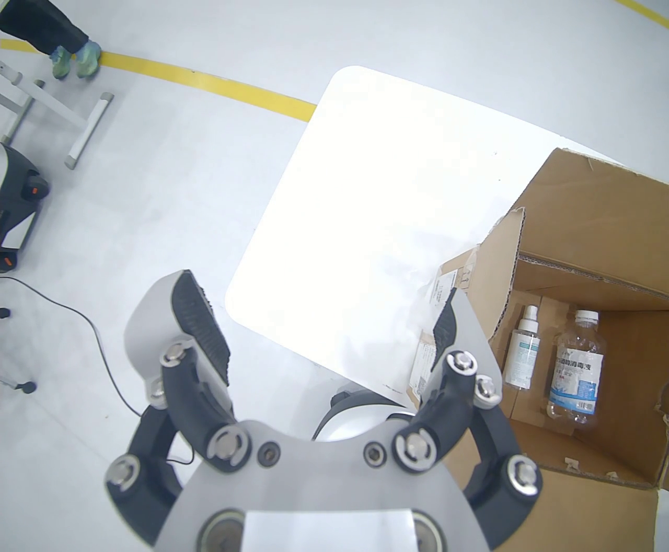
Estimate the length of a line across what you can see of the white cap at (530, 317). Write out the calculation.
Real size ≈ 4.5 cm
Edges: (527, 331), (533, 305)
Size in the image = sqrt((533 - 527)^2 + (331 - 305)^2) = 27 px
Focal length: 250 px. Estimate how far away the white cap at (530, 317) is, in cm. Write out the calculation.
Distance = focal length * real size / size in the image = 250 * 4.5 / 27 = 41.7 cm
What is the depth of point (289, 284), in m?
0.478
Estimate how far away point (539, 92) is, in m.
1.068
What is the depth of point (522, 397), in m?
0.408
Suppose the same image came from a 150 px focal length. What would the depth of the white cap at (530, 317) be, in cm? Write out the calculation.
Distance = focal length * real size / size in the image = 150 * 4.5 / 27 = 25.0 cm
